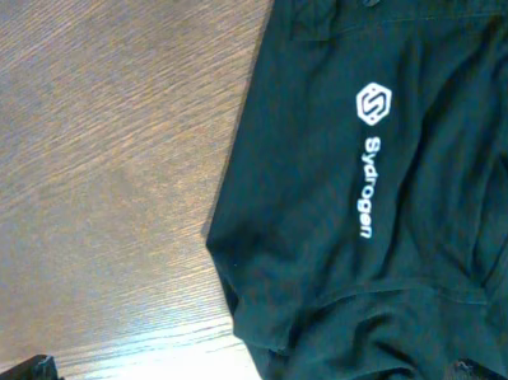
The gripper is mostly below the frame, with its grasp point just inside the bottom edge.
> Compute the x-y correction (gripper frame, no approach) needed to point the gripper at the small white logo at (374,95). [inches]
2.9 in right and 1.6 in up
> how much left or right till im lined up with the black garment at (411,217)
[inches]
3.7 in right
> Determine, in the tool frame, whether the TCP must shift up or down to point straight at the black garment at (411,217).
down
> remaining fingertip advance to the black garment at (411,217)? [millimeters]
151 mm
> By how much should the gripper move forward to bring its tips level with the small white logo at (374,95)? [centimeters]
18.4 cm
